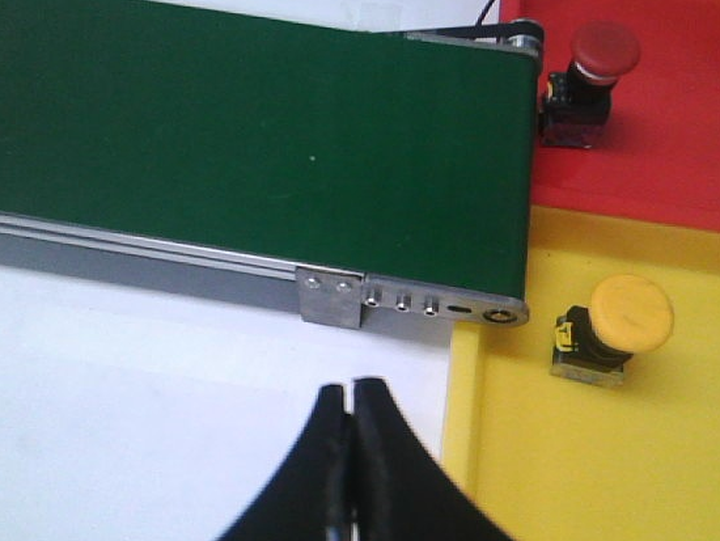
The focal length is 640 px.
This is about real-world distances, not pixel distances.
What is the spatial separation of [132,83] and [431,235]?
0.18 meters

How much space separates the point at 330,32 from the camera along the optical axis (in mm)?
368

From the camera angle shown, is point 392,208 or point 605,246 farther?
point 605,246

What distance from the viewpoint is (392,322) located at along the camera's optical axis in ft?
1.23

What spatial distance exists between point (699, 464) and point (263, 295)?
0.818 feet

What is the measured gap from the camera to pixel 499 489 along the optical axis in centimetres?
33.5

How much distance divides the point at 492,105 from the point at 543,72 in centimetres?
12.3

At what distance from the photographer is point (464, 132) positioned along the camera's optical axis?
1.130 feet

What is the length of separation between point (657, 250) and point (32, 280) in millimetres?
366

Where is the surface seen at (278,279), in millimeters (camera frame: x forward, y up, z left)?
(326, -5, 42)

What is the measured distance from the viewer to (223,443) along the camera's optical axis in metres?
0.34

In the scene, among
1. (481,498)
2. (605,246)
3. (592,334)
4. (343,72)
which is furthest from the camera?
(605,246)

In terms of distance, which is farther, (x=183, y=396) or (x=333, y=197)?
(x=183, y=396)

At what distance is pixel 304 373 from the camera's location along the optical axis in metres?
0.36

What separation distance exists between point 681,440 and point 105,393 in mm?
307

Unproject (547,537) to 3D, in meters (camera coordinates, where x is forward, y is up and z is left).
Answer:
(0.326, -0.132, -0.093)

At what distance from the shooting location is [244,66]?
14.04 inches

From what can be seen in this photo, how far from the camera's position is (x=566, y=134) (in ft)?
1.35

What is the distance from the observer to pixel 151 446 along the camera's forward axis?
33.9 centimetres

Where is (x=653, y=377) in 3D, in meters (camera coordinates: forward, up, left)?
(0.362, -0.059, -0.161)

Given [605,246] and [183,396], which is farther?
[605,246]

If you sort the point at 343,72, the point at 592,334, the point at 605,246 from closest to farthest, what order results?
1. the point at 592,334
2. the point at 343,72
3. the point at 605,246

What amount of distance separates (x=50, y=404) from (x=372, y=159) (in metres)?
0.22
